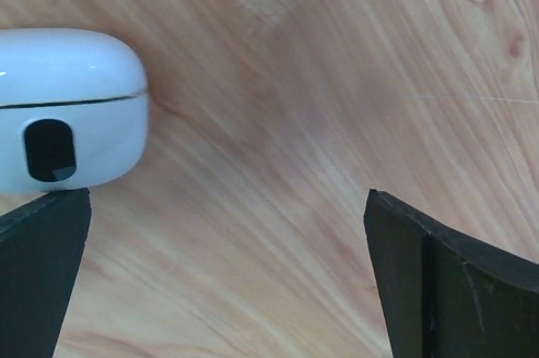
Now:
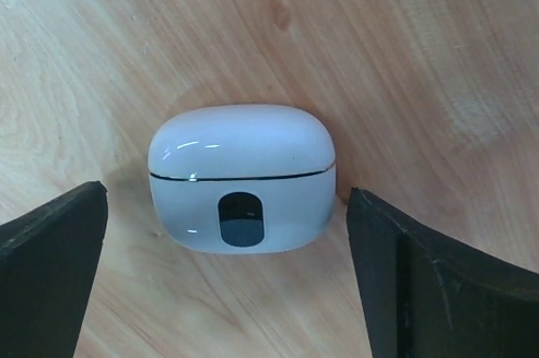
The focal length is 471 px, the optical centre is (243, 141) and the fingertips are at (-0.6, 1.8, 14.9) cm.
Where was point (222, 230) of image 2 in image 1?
[28, 163]
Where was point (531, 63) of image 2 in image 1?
out of view
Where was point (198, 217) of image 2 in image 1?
out of view
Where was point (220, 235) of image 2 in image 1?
[26, 169]
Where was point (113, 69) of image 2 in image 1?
out of view
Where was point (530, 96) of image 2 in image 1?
out of view
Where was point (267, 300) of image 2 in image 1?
[117, 233]
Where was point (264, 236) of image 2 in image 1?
[76, 168]
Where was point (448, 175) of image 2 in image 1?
[254, 60]
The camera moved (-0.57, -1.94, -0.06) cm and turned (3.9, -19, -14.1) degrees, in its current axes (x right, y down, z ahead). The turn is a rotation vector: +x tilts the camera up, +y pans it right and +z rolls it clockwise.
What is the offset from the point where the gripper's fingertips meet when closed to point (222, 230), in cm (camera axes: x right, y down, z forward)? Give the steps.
Same point in image 1: (28, 163)
Lens distortion: small
Corrected for the turn = (28, 163) rotated by (-3.9, 19, 14.1) degrees = (193, 161)
Shift in y = 161 - 230 = -69 px
Pixels from centre = 161 - 141 = 20 px
Depth = (focal length * move down - pixels from centre * move ahead) / shift = (471 * (-1.94) - 20 * (-0.06)) / (-69) = (-913.74 - (-1.2)) / (-69) = -912.54 / (-69) = 13.2 cm
Right of the camera = (x - centre x) * depth / focal length = (222 - 243) * 13.2 / 471 = -0.6 cm
Down from the camera = (y - centre y) * depth / focal length = (230 - 141) * 13.2 / 471 = 2.5 cm
From the fingertips = (right, down, depth) - fingertips = (-0.6, 2.5, 13.2) - (-0.6, 1.8, 14.9) = (0.0, 0.7, -1.7) cm
Would closing now pinch that exact spot? yes
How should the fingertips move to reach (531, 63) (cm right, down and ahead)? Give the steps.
Same point in image 1: out of view, so can't triangulate
Estimated depth ~ 13.2 cm
Right of the camera = (x - centre x) * depth / focal length = (531 - 243) * 13.2 / 471 = 8.1 cm
Down from the camera = (y - centre y) * depth / focal length = (63 - 141) * 13.2 / 471 = -2.2 cm
From the fingertips = (right, down, depth) - fingertips = (8.1, -2.2, 13.2) - (-0.6, 1.8, 14.9) = (8.7, -4.0, -1.7) cm
Would closing now pinch that exact spot? no
